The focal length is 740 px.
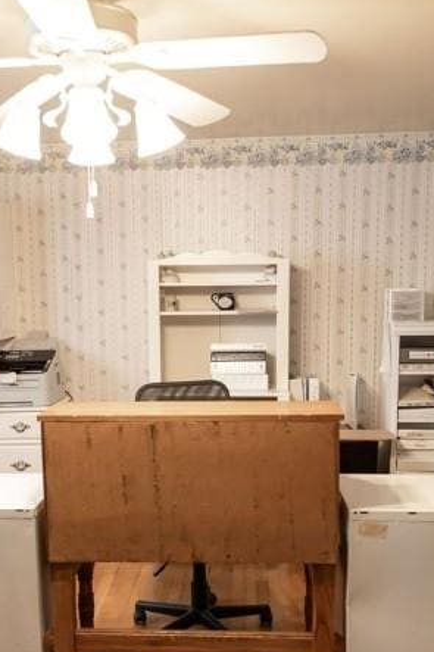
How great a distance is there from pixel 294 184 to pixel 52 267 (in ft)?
4.97

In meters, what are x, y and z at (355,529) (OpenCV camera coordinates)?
(0.42, 0.62, 2.23)

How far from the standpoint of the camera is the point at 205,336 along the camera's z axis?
4388 mm

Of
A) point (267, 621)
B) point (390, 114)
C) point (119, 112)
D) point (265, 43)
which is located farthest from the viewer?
point (390, 114)

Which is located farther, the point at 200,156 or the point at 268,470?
the point at 200,156

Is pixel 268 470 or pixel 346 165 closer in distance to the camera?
pixel 268 470

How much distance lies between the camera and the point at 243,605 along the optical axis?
10.1ft

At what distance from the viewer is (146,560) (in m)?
2.22

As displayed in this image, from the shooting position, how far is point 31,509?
2272 millimetres

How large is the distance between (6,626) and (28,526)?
35cm

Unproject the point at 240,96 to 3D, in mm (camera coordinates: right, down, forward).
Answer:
(106, -1055, 3514)

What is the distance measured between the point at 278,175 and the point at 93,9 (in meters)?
2.48

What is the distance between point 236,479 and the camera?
2.21 metres

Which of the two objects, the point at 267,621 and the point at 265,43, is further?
the point at 267,621

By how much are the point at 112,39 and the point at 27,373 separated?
2.38 m

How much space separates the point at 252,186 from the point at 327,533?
2600 millimetres

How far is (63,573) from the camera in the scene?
228 cm

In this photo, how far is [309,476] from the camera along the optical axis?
220 cm

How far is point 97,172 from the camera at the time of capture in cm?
438

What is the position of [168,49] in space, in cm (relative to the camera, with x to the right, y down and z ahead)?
(-13, -73, 201)

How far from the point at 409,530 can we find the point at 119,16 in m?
1.70

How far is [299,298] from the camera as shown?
4.38 m

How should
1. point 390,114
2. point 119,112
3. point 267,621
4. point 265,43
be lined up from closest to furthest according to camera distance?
point 265,43
point 119,112
point 267,621
point 390,114
